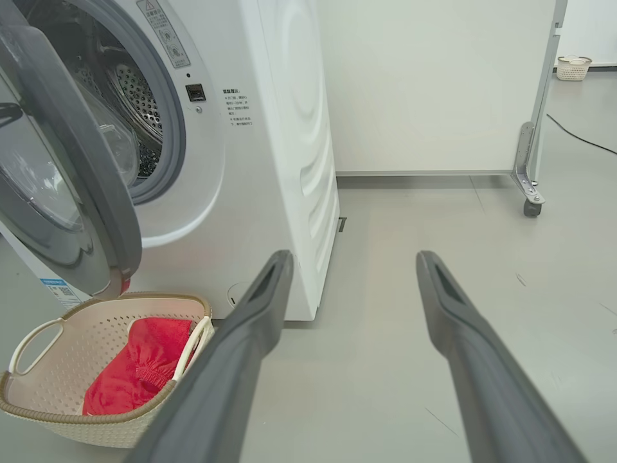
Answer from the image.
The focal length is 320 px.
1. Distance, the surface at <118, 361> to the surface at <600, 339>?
approximately 81.0 centimeters
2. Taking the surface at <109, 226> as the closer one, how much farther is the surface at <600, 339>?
approximately 17.8 centimeters
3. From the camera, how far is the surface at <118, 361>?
approximately 51.6 centimeters
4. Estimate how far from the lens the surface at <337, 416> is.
approximately 45.8 centimeters
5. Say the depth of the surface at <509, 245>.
approximately 72.4 centimeters
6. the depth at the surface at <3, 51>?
approximately 22.7 centimeters
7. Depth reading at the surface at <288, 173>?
approximately 47.4 centimeters
